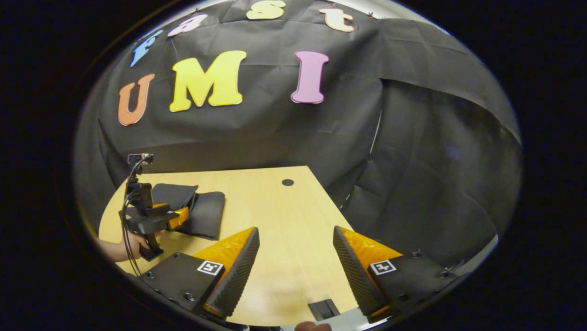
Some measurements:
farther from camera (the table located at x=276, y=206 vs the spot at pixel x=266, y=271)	table located at x=276, y=206
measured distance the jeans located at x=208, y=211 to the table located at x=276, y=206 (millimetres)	247
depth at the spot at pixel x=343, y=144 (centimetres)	81.6
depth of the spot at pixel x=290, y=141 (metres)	0.735
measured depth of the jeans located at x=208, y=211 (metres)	0.439
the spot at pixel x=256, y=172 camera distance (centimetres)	73.0
